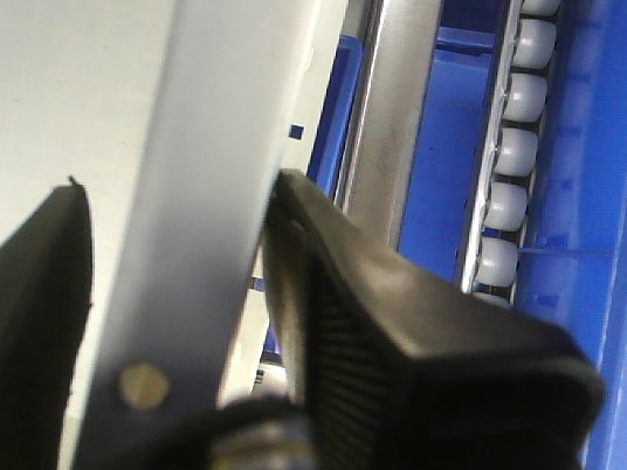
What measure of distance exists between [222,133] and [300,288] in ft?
0.096

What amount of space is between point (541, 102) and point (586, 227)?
0.354 ft

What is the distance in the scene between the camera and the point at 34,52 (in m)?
0.289

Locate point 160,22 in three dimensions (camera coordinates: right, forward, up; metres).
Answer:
(-0.079, 0.295, 0.110)

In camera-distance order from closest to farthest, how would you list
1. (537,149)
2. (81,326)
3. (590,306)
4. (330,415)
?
(330,415) < (81,326) < (590,306) < (537,149)

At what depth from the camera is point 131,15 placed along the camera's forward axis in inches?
11.52

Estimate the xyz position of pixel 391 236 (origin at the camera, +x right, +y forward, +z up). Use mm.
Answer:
(41, 305, -1)

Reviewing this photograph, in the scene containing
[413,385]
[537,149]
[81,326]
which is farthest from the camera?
[537,149]

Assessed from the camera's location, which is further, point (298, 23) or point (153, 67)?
point (153, 67)

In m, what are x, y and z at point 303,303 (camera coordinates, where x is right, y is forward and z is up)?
(-0.002, 0.098, -0.011)

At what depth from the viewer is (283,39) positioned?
0.089 meters

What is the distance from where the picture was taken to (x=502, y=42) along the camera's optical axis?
35.4 centimetres

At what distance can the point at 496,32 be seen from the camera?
14.05 inches

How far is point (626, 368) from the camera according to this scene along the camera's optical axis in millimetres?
212

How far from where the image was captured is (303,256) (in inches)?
3.80

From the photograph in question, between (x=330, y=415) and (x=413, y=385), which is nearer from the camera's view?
(x=413, y=385)

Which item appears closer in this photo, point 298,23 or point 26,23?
point 298,23

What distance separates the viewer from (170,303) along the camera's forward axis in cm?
8.8

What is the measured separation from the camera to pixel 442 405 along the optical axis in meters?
0.057

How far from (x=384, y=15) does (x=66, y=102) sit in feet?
0.570

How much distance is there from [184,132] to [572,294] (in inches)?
9.26

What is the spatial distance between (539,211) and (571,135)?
46 mm

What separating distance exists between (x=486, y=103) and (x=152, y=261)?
31.2 cm
